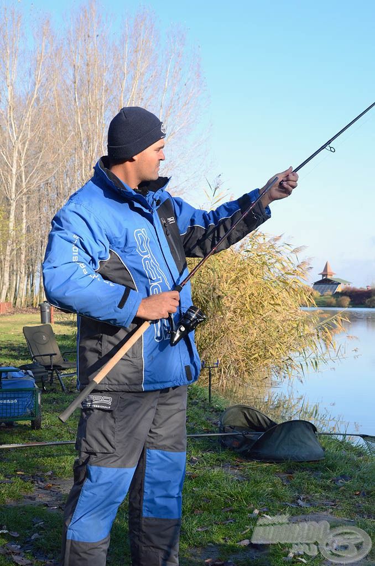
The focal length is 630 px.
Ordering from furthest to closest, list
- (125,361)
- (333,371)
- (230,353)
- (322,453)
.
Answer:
(333,371) > (230,353) > (322,453) > (125,361)

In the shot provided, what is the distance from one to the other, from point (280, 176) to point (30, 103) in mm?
26332

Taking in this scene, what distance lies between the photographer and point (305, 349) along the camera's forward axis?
34.0 ft

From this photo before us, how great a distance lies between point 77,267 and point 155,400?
0.67m

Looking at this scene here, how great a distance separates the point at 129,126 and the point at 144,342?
95 centimetres

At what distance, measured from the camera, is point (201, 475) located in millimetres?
4629

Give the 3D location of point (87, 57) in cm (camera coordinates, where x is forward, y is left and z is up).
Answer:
(2370, 379, 850)

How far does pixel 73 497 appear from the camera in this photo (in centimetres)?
251

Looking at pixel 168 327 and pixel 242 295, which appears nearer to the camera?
pixel 168 327

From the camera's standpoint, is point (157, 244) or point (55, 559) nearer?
point (157, 244)

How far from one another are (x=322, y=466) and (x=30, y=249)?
121 ft

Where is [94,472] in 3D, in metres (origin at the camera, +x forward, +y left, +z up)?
(2.48, 0.37, -0.75)

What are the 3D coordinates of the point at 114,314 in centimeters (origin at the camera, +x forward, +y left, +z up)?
(246, 29, -12)

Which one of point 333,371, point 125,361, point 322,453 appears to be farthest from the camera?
point 333,371

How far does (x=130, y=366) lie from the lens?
8.48ft

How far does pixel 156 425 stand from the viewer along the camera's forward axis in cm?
272

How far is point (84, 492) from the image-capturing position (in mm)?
2471

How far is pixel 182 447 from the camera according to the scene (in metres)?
2.80

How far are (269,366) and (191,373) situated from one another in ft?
24.6

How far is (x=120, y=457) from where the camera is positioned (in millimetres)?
2531

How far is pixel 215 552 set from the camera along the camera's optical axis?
3391mm

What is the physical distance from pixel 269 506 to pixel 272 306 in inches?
242

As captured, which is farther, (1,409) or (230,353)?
(230,353)
